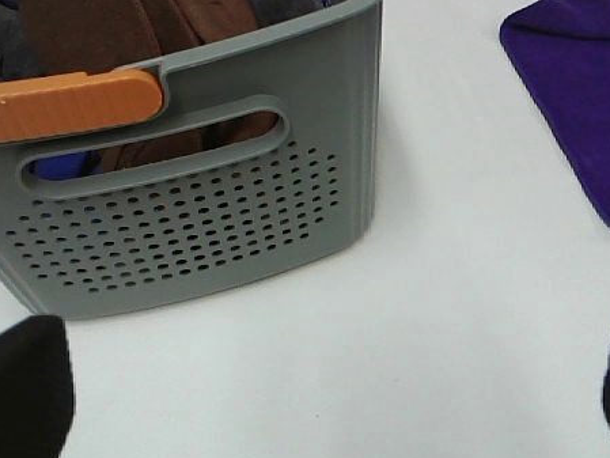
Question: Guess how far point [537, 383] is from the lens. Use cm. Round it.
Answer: I'd say 37 centimetres.

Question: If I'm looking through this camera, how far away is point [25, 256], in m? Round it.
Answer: Around 0.35 metres.

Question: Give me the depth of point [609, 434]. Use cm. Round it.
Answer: Somewhere near 35 centimetres.

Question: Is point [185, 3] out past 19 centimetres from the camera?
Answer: Yes.

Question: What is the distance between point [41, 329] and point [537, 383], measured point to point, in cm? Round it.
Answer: ~32 centimetres

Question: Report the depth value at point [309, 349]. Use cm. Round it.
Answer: That's 40 centimetres.

